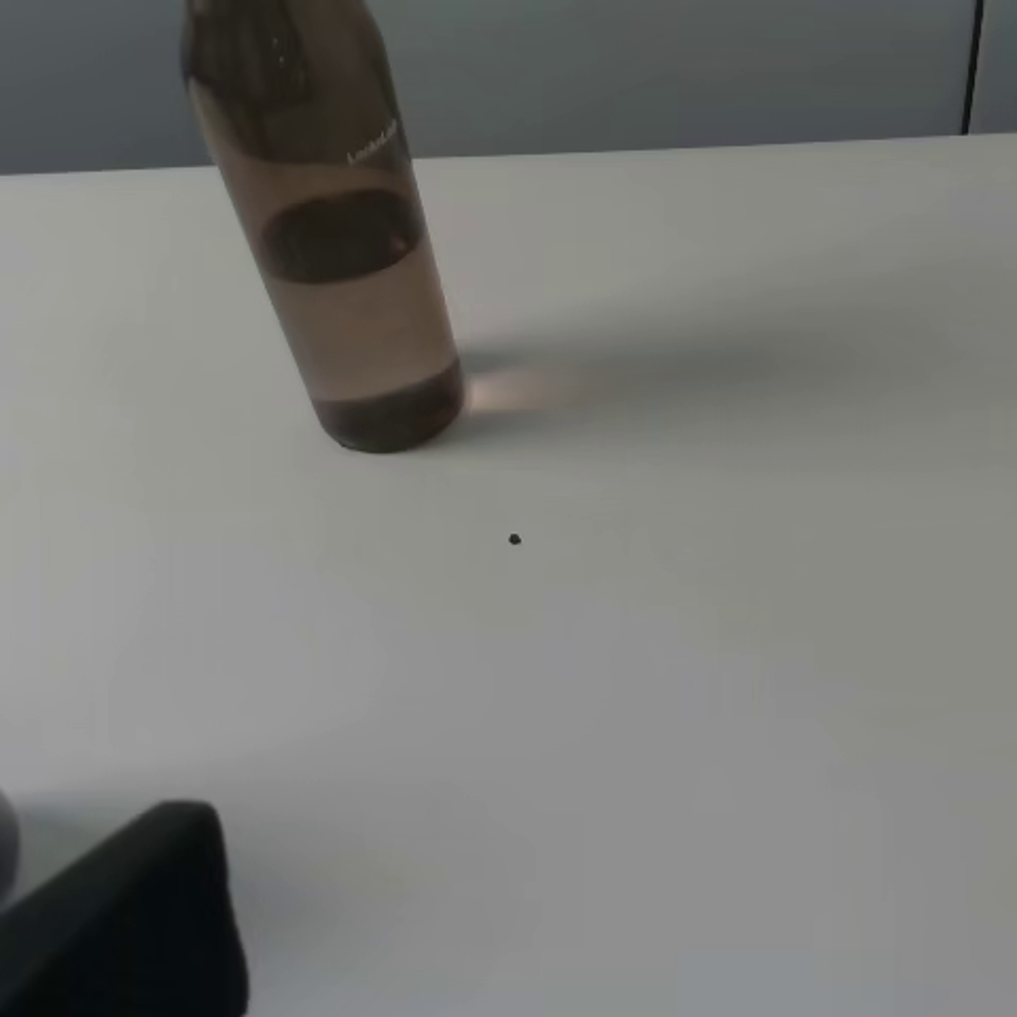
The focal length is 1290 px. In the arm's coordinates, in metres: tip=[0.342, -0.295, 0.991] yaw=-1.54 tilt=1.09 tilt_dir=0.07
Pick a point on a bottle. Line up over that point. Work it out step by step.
Bottle: pixel (284, 75)
Going straight down, the gripper lands: below the picture
Gap right in the picture ≈ -0.128 m
Gap up in the picture ≈ 0.320 m
Picture right, in the arm's axes = (cos(yaw), sin(yaw)) = (cos(-1.54), sin(-1.54)) = (0.031, -1.000)
Picture up, in the arm's axes = (-sin(yaw), cos(yaw)) = (1.000, 0.031)
Move = gap right × picture right + gap up × picture up = -0.128 × (0.031, -1.000) + 0.320 × (1.000, 0.031) = (0.316, 0.138) m
Goal = tip + move = (0.342, -0.295) + (0.316, 0.138) = (0.658, -0.157) m
Distance to move = √(0.316² + 0.138²) = 0.345 m
Lined up before the move (within 0.02 m)? 0.345 ≥ 0.02, so no
